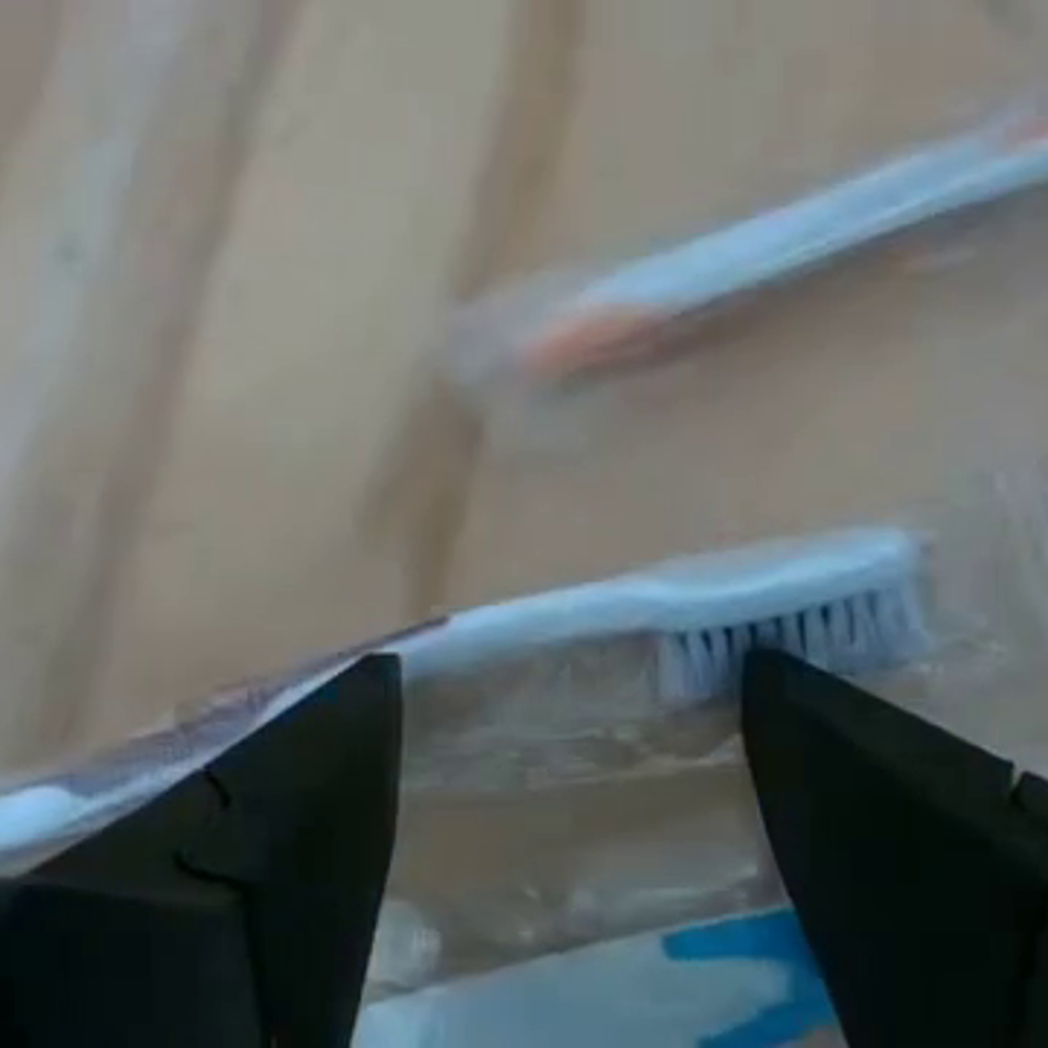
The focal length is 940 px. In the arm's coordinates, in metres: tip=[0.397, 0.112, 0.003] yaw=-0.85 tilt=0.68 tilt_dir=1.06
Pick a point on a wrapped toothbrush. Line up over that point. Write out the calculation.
Wrapped toothbrush: at (714, 630)
Where the gripper would land: (572, 689)
Error right in the image ≈ 0.017 m
Error up in the image ≈ 0.005 m
Image right, in the arm's axes = (cos(yaw), sin(yaw)) = (cos(-0.85), sin(-0.85)) = (0.660, -0.751)
Image up, in the arm's axes = (-sin(yaw), cos(yaw)) = (0.751, 0.660)
Move = error right × image right + error up × image up = 0.017 × (0.660, -0.751) + 0.005 × (0.751, 0.660) = (0.015, -0.009) m
New position = tip + move = (0.397, 0.112) + (0.015, -0.009) = (0.412, 0.103) m
Distance to move = √(0.015² + (-0.009)²) = 0.017 m
Lined up already (within 0.02 m)? 0.017 < 0.02, so yes
